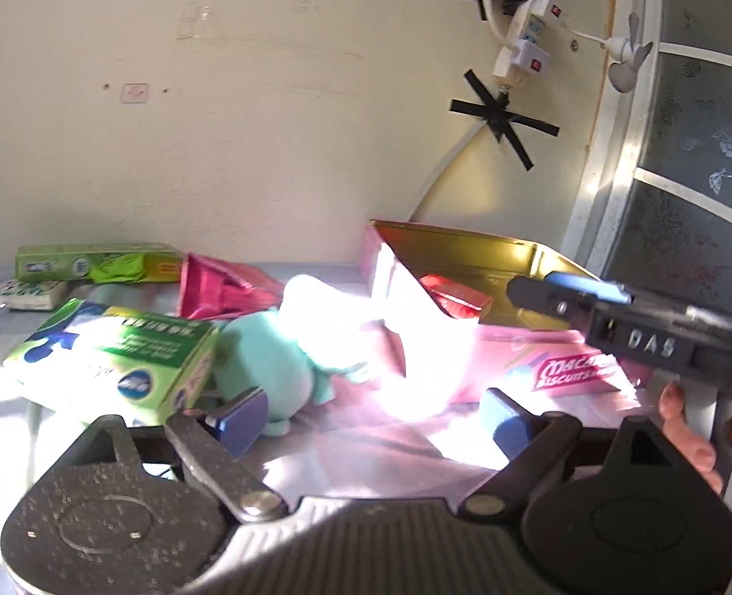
Comparing the long green box at column 97, row 267 and the mint-green plush toy at column 275, row 364, the more distant object is the long green box.
The crumpled magenta foil bag at column 224, row 292 appears at a camera distance of 24.6 cm.
The z-distance from the camera to the surface at column 568, row 365 is 27.9 cm.
Checking the surface at column 445, row 195 against the surface at column 214, row 335, the farther from the camera turns out to be the surface at column 445, row 195.
The surface at column 559, row 34 sits 46.0 cm from the camera.
The camera is separated from the surface at column 451, row 201 by 54.5 cm.
